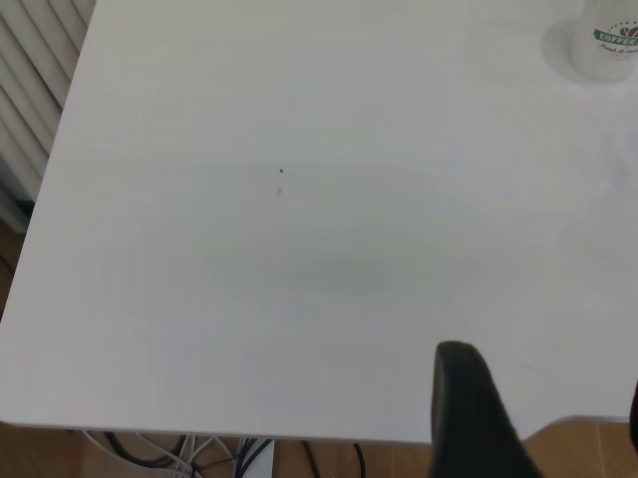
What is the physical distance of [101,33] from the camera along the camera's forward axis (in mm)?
637

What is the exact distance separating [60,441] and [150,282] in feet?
3.231

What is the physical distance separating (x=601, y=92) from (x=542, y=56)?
6.6cm

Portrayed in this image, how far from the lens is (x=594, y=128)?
0.564 m

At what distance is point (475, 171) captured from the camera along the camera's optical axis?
1.804 ft

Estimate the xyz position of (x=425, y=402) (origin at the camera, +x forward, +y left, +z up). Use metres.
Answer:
(0.465, -0.075, -0.119)

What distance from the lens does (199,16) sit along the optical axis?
643mm

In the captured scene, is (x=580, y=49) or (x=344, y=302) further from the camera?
(x=580, y=49)

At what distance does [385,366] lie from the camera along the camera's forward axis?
18.80 inches

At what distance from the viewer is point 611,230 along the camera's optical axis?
52.0cm

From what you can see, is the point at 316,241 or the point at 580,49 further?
the point at 580,49

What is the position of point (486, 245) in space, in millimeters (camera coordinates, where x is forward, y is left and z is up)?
(518, -136, 1)

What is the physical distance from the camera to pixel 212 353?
48.8 centimetres

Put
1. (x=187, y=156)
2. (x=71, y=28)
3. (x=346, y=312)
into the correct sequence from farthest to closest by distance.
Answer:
(x=71, y=28) → (x=187, y=156) → (x=346, y=312)

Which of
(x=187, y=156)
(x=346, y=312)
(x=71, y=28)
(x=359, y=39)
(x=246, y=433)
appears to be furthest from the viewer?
(x=71, y=28)

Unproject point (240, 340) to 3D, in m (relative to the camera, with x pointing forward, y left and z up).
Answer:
(0.492, 0.069, -0.076)

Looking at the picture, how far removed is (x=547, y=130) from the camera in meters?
0.565

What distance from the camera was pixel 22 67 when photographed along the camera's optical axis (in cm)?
87.0

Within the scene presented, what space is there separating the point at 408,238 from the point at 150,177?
0.241 m

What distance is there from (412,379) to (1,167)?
864mm

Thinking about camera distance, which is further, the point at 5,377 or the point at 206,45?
the point at 206,45

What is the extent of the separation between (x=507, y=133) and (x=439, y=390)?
48.8cm

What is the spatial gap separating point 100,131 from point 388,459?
908 millimetres
